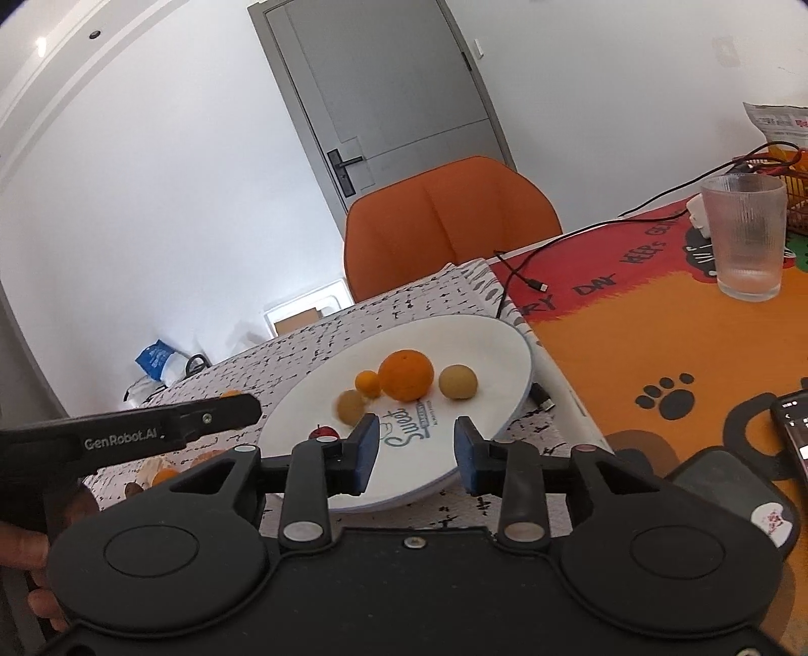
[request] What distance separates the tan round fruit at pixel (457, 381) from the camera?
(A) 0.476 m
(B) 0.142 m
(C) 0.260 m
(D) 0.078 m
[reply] C
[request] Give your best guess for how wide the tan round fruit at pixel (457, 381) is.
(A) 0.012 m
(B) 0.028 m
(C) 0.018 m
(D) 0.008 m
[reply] B
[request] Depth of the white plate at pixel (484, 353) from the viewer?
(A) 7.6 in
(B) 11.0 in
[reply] B
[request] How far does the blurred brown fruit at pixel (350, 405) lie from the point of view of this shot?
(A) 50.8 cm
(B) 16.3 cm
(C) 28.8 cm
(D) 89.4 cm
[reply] C
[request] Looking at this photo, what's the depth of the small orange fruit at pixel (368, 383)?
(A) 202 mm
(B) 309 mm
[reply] B
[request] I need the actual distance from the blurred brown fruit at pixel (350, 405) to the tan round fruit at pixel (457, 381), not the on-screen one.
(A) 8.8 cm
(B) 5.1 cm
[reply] A
